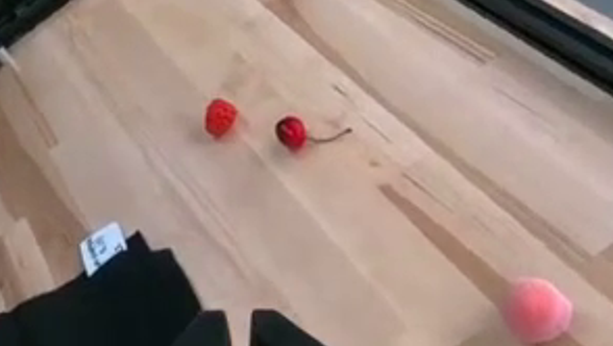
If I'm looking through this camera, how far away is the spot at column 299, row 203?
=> 0.474 m
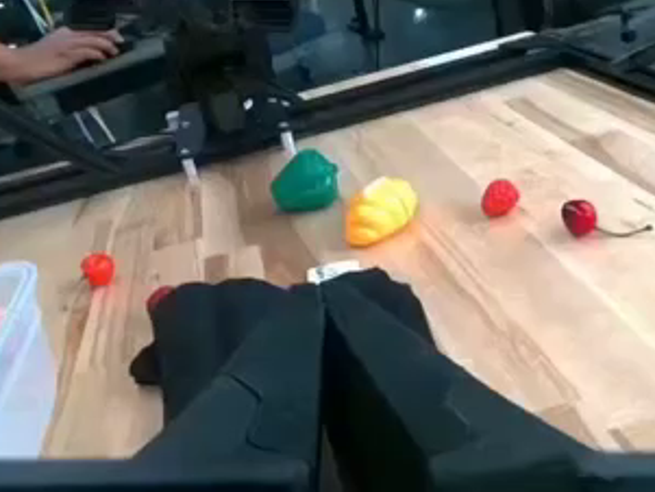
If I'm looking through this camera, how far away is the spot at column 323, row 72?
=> 3.641 m
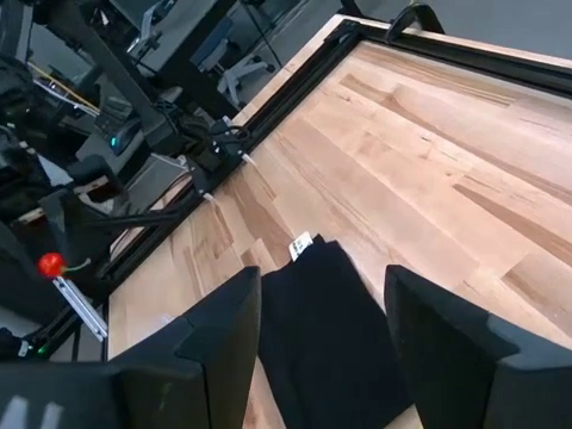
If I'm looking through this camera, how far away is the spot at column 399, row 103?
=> 0.566 m
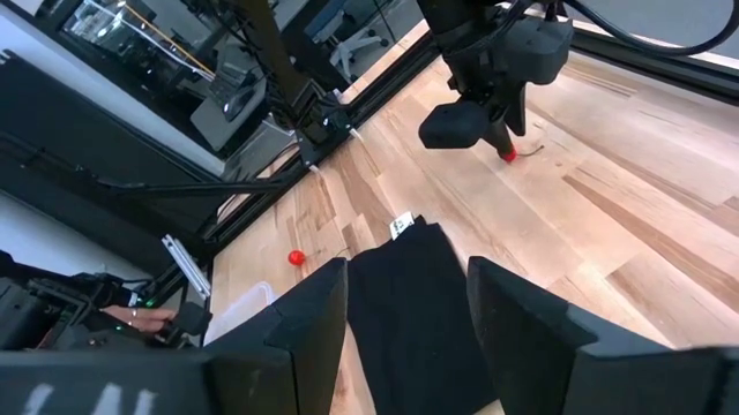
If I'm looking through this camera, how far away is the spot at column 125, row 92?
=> 3.360 m
